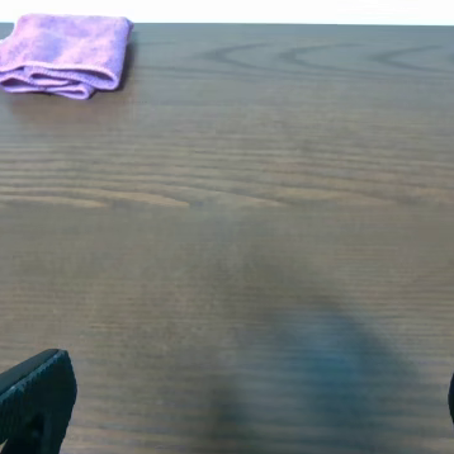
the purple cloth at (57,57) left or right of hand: left
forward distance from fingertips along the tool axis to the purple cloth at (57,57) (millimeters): 363
